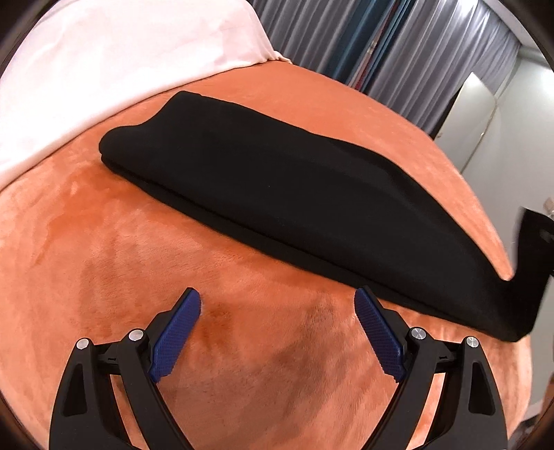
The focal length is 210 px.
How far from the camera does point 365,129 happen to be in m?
0.539

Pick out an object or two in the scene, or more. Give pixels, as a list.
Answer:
- grey pleated curtains [416, 45]
- broad orange plush bedspread [104, 277]
- long black knit pants [277, 194]
- smooth pale pink sheet [104, 69]

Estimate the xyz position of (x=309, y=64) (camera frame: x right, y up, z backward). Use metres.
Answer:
(0.291, 1.516, -1.505)

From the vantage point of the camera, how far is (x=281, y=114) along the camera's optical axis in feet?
1.329

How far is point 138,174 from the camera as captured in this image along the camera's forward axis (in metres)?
0.153

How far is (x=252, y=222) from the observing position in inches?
6.06

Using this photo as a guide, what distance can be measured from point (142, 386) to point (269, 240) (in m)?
0.128

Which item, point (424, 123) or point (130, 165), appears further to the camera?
point (424, 123)

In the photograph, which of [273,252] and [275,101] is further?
[275,101]

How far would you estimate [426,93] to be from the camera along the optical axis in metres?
1.315

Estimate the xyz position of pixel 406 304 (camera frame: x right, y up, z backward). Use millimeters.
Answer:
(121, -69, -167)

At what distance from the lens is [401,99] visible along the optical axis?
146.5 cm

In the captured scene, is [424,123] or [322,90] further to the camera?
[424,123]

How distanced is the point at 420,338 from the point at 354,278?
98 millimetres

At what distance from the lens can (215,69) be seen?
17.89 inches

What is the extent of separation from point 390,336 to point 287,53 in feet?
7.182

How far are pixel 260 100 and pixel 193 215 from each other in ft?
1.317

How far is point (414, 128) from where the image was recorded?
3.643 feet
